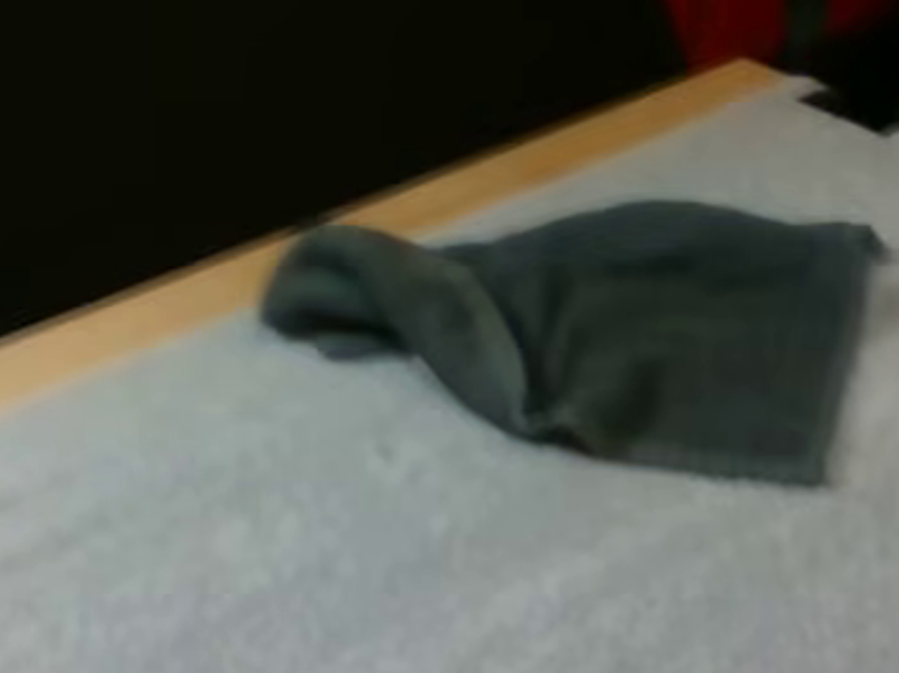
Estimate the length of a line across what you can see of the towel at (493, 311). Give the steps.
Physical span ≈ 26.8 cm
Endpoints: (272, 282), (851, 358)
Span in the image = √((851 - 272)² + (358 - 282)²) = 584 px
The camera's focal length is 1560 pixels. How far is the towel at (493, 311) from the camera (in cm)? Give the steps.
Depth = focal length · physical span / span in the image = 1560 · 26.8 / 584 = 71.6 cm
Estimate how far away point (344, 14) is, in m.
1.083
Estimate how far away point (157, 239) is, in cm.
108.8
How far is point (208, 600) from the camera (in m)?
0.578
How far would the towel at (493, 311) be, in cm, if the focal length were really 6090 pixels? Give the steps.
Depth = focal length · physical span / span in the image = 6090 · 26.8 / 584 = 279.5 cm
